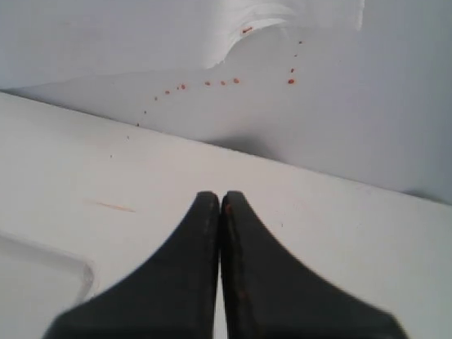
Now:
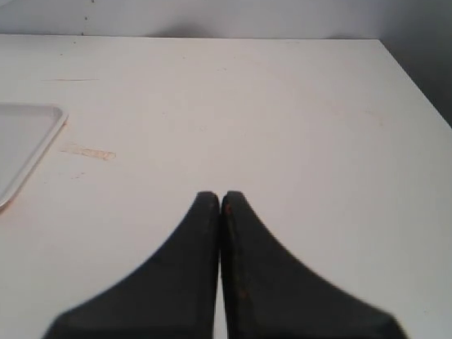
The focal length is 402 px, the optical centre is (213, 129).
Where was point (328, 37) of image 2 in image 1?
[403, 190]
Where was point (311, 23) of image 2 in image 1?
[387, 173]
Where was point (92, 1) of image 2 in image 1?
[156, 99]
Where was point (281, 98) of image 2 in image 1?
hidden
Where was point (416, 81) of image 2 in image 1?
out of view
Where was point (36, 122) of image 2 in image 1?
[63, 278]
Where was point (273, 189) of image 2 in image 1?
out of view
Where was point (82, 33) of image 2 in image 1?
[137, 124]
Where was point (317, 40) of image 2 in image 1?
[390, 193]
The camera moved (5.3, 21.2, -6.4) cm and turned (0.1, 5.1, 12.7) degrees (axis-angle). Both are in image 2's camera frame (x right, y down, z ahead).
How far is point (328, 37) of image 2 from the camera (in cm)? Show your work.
Match in image 1: (403, 190)
Lens distortion: small
Without the rotation = (403, 190) rotated by (-0.1, -5.1, -12.7) degrees = (370, 151)
Shift in y = 151 − 37 = 114 px
Pixels from centre = 151 − 129 = 22 px
Depth = (focal length × move down − pixels from centre × move ahead) ÷ shift = (402 × 21.2 − 22 × (-6.4)) ÷ 114 = (8522.4 − (-140.8)) ÷ 114 = 8663.2 ÷ 114 = 76.0 cm
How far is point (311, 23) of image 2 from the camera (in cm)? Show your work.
Match in image 1: (387, 173)
Lens distortion: small
Without the rotation = (387, 173) rotated by (-0.1, -5.1, -12.7) degrees = (351, 138)
Shift in y = 138 − 23 = 115 px
Pixels from centre = 138 − 129 = 9 px
Depth = (focal length × move down − pixels from centre × move ahead) ÷ shift = (402 × 21.2 − 9 × (-6.4)) ÷ 115 = (8522.4 − (-57.6)) ÷ 115 = 8580 ÷ 115 = 74.6 cm
